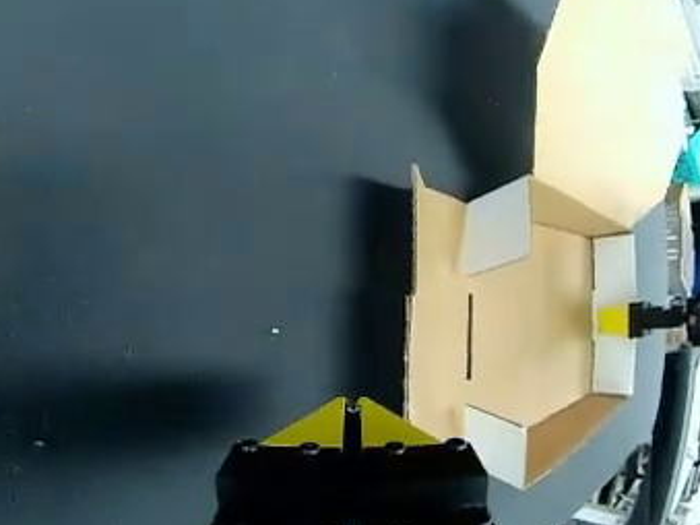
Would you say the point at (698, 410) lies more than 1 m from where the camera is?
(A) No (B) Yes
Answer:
(B)
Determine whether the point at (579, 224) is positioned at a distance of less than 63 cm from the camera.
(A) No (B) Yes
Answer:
(B)
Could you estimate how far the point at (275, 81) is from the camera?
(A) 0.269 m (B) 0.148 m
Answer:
(B)
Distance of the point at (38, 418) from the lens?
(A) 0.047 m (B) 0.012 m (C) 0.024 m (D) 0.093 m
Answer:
(D)
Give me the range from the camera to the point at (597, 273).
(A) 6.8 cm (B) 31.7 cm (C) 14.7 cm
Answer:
(B)
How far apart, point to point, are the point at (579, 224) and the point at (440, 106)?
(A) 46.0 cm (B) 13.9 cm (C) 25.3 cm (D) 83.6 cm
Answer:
(B)
